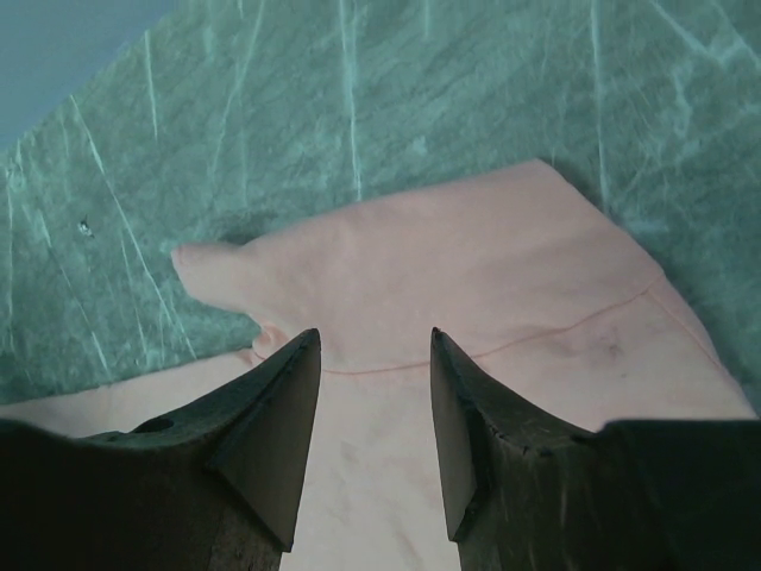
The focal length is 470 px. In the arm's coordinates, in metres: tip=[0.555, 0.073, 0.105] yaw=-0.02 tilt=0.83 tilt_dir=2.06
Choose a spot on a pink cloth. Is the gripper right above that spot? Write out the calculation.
Pink cloth: at (501, 258)
Spot straight below the gripper: (464, 294)
Error right in the picture ≈ 0.018 m
Error up in the picture ≈ 0.018 m
Picture right, in the arm's axes = (cos(yaw), sin(yaw)) = (cos(-0.02), sin(-0.02)) = (1.000, -0.020)
Picture up, in the arm's axes = (-sin(yaw), cos(yaw)) = (0.020, 1.000)
Move = error right × picture right + error up × picture up = 0.018 × (1.000, -0.020) + 0.018 × (0.020, 1.000) = (0.018, 0.018) m
New position = tip + move = (0.555, 0.073) + (0.018, 0.018) = (0.573, 0.091) m
Distance to move = √(0.018² + 0.018²) = 0.025 m
Lined up (within 0.02 m)? 0.025 ≥ 0.02, so no
